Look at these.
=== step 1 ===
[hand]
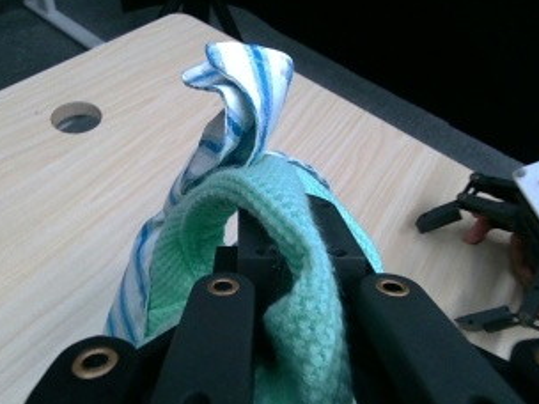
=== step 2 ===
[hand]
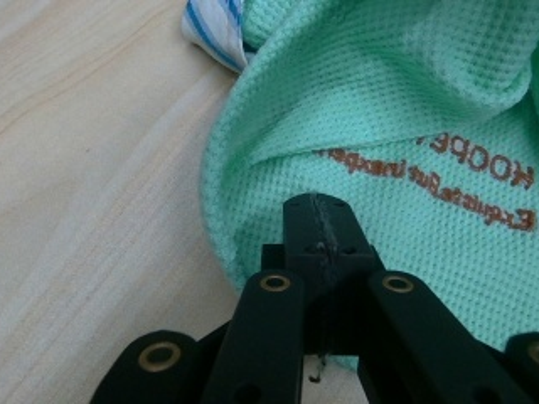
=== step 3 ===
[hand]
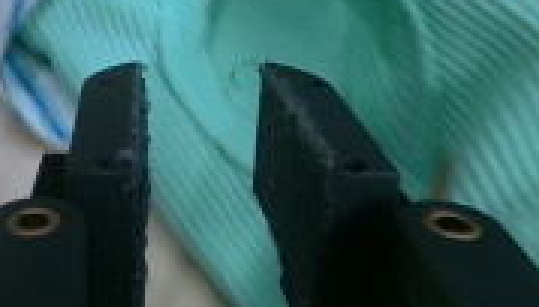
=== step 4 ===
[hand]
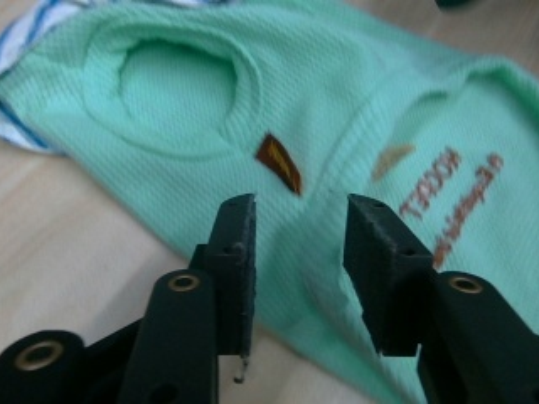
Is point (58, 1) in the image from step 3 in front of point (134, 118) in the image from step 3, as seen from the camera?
no
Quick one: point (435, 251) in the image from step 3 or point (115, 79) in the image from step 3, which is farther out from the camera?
Looking at point (115, 79) in the image from step 3 and point (435, 251) in the image from step 3, the one further back is point (115, 79) in the image from step 3.
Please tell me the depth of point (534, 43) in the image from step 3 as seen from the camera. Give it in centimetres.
In camera coordinates, point (534, 43) in the image from step 3 has a depth of 11.6 cm.
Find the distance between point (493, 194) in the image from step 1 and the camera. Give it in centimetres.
The distance between the lens and point (493, 194) in the image from step 1 is 35.4 cm.
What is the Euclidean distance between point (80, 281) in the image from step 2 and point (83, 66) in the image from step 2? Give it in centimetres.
Measured in 3D, the distance from point (80, 281) in the image from step 2 to point (83, 66) in the image from step 2 is 7.2 cm.
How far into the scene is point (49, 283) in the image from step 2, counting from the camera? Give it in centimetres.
The depth of point (49, 283) in the image from step 2 is 10.7 cm.
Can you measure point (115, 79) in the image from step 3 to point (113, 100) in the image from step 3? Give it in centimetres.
The 3D distance between point (115, 79) in the image from step 3 and point (113, 100) in the image from step 3 comes to 0.7 cm.
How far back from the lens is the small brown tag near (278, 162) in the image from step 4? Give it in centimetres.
Seen from the camera, the small brown tag near (278, 162) in the image from step 4 lies at a depth of 13.9 cm.
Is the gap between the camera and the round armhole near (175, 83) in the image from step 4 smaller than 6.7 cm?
no
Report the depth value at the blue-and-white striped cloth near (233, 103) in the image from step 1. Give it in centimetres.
The camera is separated from the blue-and-white striped cloth near (233, 103) in the image from step 1 by 10.5 cm.
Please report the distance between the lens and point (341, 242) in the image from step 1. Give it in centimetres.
Relative to the camera, point (341, 242) in the image from step 1 sits at a depth of 8.9 cm.
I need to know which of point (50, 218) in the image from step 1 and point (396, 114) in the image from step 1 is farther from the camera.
From the camera's viewpoint, the farther of point (50, 218) in the image from step 1 and point (396, 114) in the image from step 1 is point (396, 114) in the image from step 1.
